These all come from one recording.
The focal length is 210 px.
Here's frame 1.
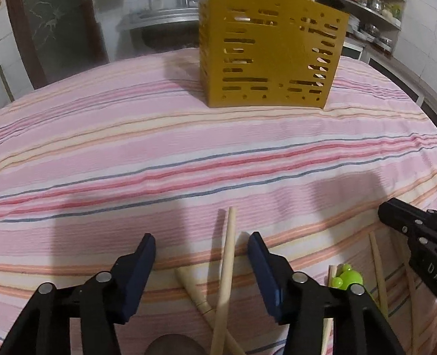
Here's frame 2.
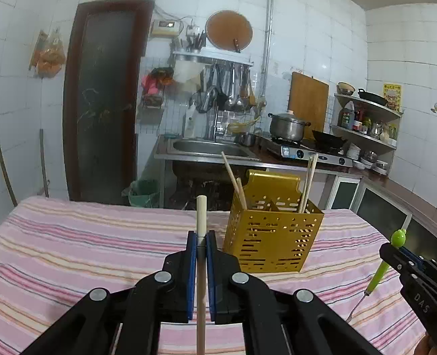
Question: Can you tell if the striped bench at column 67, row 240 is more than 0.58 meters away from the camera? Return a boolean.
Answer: false

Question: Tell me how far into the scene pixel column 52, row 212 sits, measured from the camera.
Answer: 0.369 meters

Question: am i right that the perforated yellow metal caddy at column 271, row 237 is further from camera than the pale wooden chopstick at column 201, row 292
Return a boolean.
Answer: true

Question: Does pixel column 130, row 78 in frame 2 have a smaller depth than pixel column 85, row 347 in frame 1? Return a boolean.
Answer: false

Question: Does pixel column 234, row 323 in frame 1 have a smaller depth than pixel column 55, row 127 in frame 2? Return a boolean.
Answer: true

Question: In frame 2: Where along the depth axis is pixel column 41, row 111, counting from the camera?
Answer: 1.179 meters

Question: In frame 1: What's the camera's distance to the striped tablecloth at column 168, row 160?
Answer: 0.159 meters

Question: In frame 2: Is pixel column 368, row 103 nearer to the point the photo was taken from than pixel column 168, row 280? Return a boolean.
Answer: false

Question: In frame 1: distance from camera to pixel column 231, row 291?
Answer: 0.104 meters

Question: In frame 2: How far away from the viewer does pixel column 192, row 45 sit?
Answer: 1.281 meters

